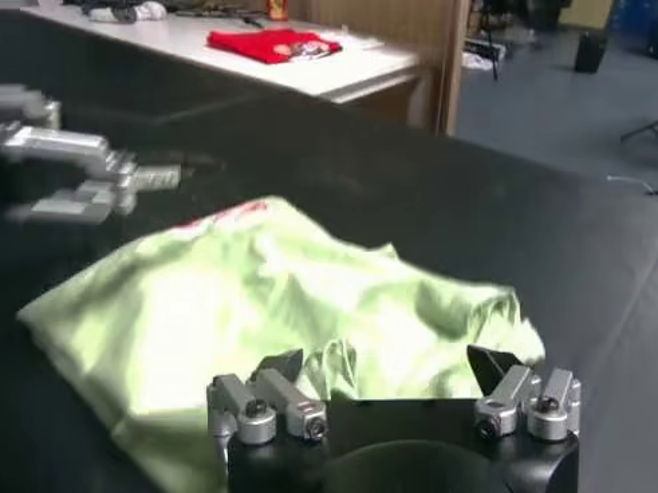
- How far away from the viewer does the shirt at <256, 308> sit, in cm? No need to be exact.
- 29 centimetres
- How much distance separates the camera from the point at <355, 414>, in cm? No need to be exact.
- 16 centimetres
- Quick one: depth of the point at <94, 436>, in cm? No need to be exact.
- 26 centimetres
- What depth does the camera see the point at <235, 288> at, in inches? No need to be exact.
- 12 inches
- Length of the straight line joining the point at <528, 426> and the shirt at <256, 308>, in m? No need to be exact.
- 0.19 metres
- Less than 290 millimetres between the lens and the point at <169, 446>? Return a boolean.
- true
